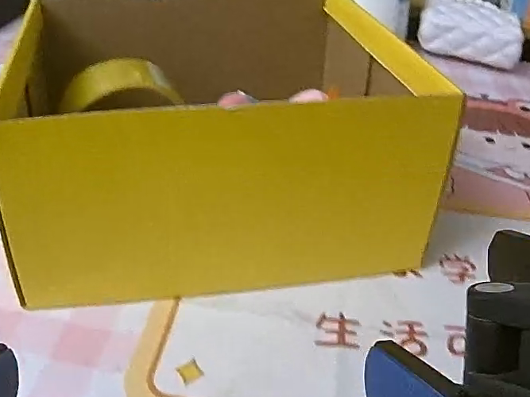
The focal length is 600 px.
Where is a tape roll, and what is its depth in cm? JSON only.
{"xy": [127, 82], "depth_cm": 37.8}
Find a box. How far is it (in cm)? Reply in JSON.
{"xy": [198, 198], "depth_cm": 29.1}
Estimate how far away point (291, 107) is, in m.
0.268
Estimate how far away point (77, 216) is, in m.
0.289
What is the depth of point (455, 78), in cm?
59.7
